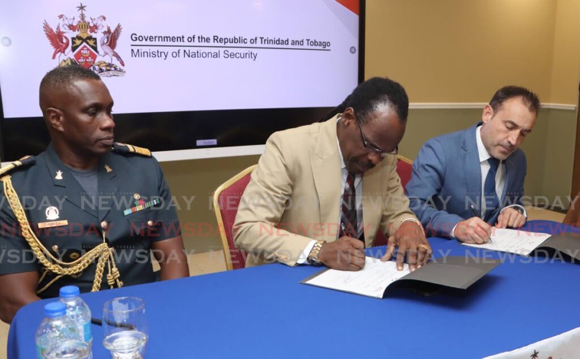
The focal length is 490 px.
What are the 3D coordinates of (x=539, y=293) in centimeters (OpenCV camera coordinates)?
(68, 31, 134)

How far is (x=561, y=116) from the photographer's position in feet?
17.0

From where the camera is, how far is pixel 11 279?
5.06 ft

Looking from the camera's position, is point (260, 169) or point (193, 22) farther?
point (193, 22)

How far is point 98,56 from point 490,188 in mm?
2229

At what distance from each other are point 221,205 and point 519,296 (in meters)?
1.08

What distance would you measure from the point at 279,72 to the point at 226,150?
2.14ft

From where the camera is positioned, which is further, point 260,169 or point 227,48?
point 227,48

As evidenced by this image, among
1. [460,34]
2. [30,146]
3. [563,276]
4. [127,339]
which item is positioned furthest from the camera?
[460,34]

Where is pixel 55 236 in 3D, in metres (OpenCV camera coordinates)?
(-0.79, 0.19, 1.65)

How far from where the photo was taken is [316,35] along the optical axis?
3.47 metres

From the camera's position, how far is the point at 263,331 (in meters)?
1.10

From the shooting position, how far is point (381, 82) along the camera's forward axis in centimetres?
168

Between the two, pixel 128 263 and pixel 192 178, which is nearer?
pixel 128 263

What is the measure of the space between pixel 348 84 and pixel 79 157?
235 centimetres

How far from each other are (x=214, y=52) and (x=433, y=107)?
2303mm

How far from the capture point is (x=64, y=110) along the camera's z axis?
165 centimetres

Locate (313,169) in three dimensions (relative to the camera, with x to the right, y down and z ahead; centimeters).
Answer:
(9, -4, 178)

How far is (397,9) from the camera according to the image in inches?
166

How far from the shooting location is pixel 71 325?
0.96 meters

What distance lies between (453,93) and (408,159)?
2503 mm

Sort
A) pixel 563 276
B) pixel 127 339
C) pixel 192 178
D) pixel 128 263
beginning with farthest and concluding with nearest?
1. pixel 192 178
2. pixel 128 263
3. pixel 563 276
4. pixel 127 339

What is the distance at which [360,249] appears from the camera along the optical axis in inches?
58.1
